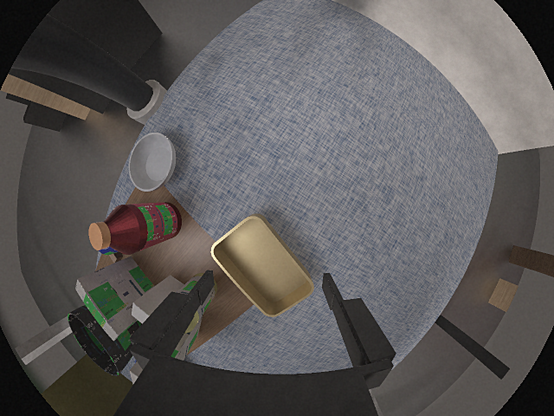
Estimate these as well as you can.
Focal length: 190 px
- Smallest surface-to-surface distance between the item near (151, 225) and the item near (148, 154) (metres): 0.020
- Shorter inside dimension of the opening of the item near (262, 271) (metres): 0.084
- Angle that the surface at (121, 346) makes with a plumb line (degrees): 4
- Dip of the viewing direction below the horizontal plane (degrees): 87
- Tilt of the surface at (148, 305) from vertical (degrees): 0
